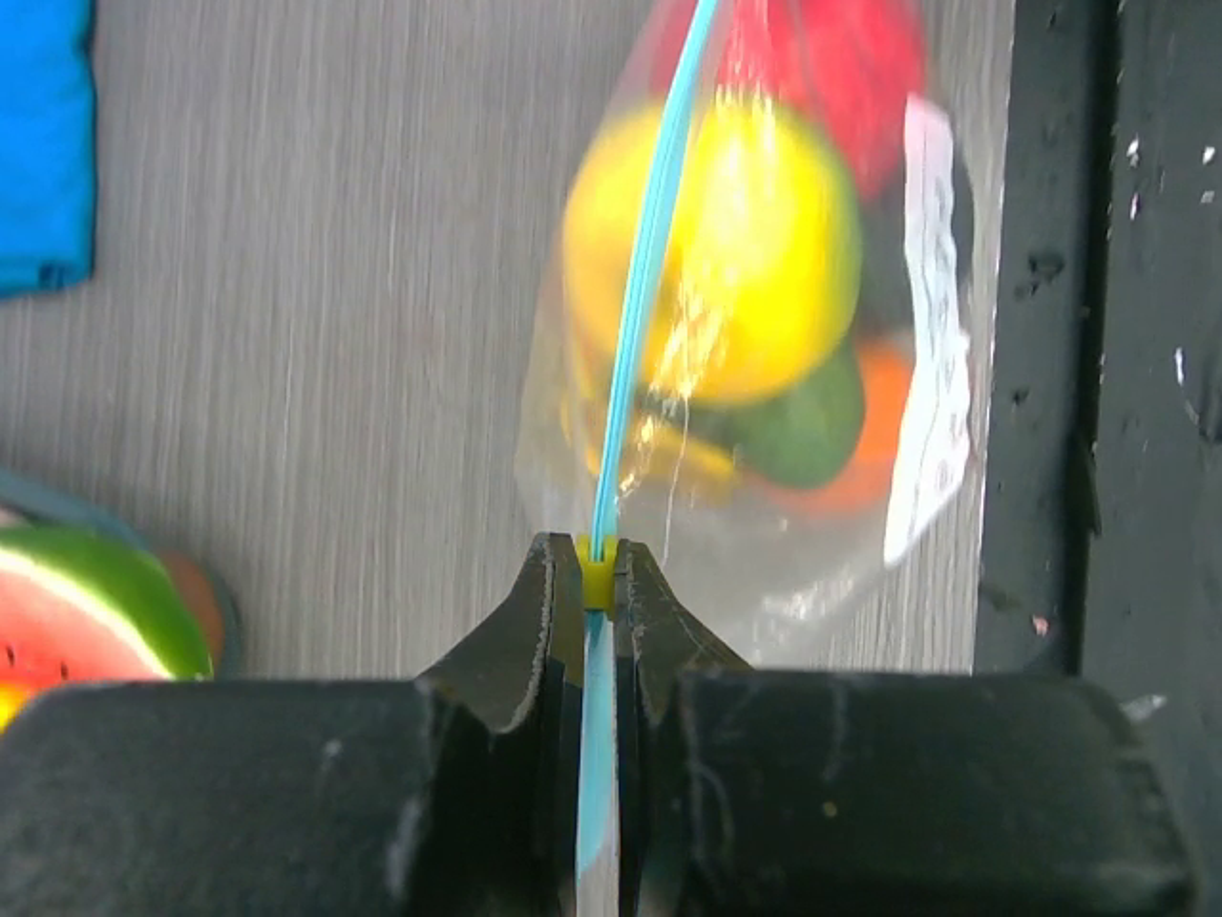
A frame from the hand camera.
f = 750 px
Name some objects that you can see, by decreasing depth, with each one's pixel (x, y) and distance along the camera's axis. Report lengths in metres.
blue cloth: [46, 85]; 0.385 m
toy watermelon slice: [77, 604]; 0.258 m

